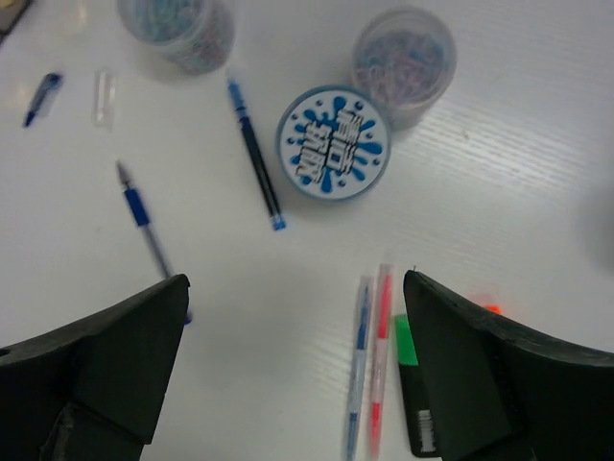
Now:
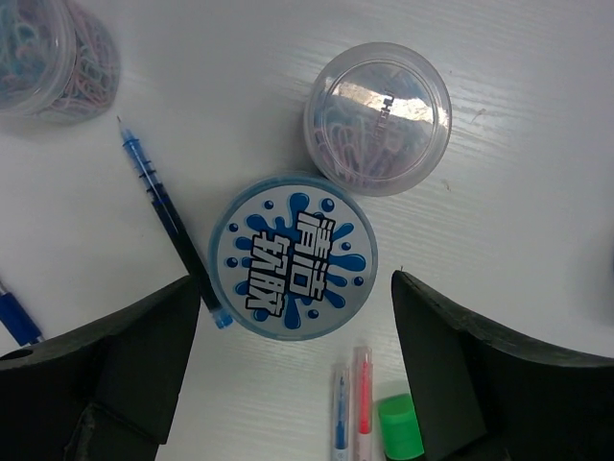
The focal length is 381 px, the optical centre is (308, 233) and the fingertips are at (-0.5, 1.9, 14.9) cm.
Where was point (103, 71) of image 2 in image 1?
[223, 36]
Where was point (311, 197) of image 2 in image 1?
[348, 99]
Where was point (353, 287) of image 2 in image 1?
[372, 166]
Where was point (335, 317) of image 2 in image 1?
[357, 187]
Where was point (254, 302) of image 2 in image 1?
[302, 170]
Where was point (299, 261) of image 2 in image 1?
[336, 144]
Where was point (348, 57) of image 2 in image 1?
[385, 18]
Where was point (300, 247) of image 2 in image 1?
[337, 134]
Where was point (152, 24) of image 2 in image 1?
[259, 10]
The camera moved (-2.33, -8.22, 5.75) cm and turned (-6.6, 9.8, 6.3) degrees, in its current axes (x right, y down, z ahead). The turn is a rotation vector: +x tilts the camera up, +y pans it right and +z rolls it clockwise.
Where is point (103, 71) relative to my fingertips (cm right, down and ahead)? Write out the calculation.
Match in image 1: (223, 36)
Lens distortion: small
Corrected for the turn = (223, 36) rotated by (6.6, -9.8, -6.3) degrees = (115, -22)
Parallax in y = -22 - 71 = -93 px
Pixels from centre = -22 - 233 = -255 px
Depth = (focal length * move down - pixels from centre * move ahead) / parallax = (381 * (-8.22) - (-255) * 5.75) / (-93) = (-3131.82 - (-1466.25)) / (-93) = -1665.57 / (-93) = 17.9 cm
Right of the camera ≈ -9.9 cm
Down from the camera ≈ -7.7 cm
From the fingertips = (right, down, depth) - fingertips = (-9.9, -7.7, 17.9) - (-0.5, 1.9, 14.9) = (-9.4, -9.6, 3.0) cm
Would closing now pinch that exact spot? no
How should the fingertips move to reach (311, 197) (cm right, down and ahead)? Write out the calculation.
Match in image 1: (348, 99)
Lens distortion: small
Corrected for the turn = (348, 99) rotated by (6.6, -9.8, -6.3) degrees = (265, 47)
Parallax in y = 47 - 197 = -150 px
Pixels from centre = 47 - 233 = -186 px
Depth = (focal length * move down - pixels from centre * move ahead) / parallax = (381 * (-8.22) - (-186) * 5.75) / (-150) = (-3131.82 - (-1069.5)) / (-150) = -2062.32 / (-150) = 13.7 cm
Right of the camera = (x - centre x) * depth / focal length = (311 - 308) * 13.7 / 381 = 0.1 cm
Down from the camera = (y - centre y) * depth / focal length = (197 - 233) * 13.7 / 381 = -1.3 cm
From the fingertips = (right, down, depth) - fingertips = (0.1, -1.3, 13.7) - (-0.5, 1.9, 14.9) = (0.6, -3.2, -1.2) cm
Would closing now pinch that exact spot? no
